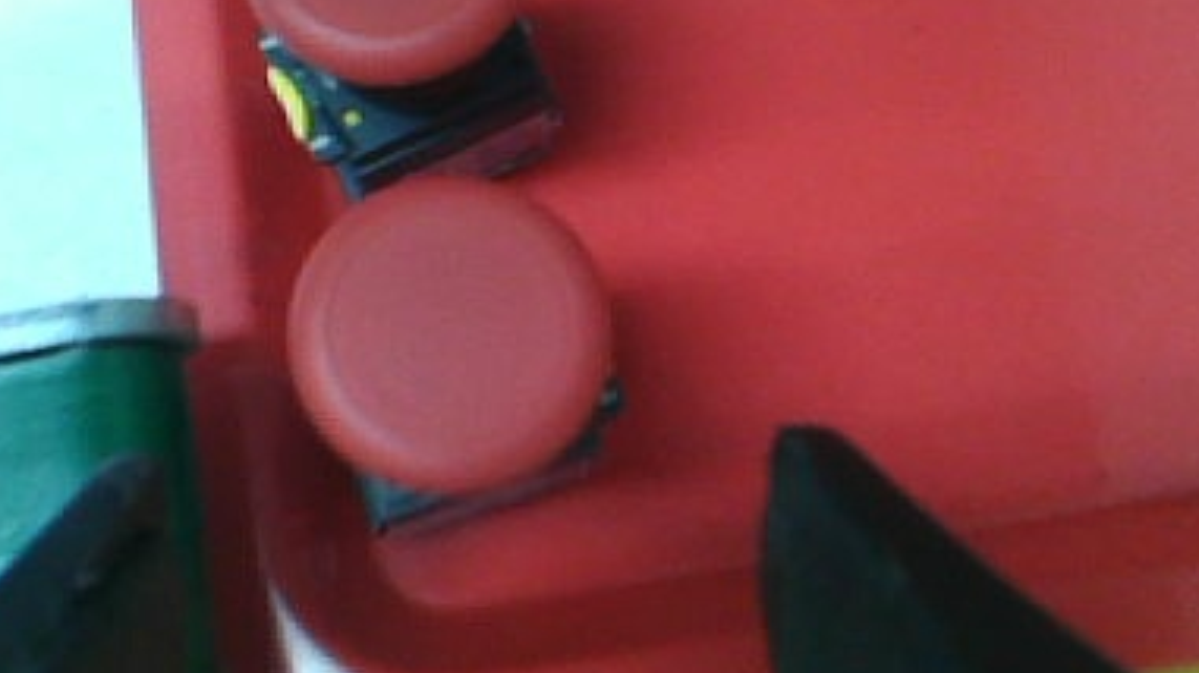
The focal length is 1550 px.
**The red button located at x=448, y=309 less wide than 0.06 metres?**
Yep

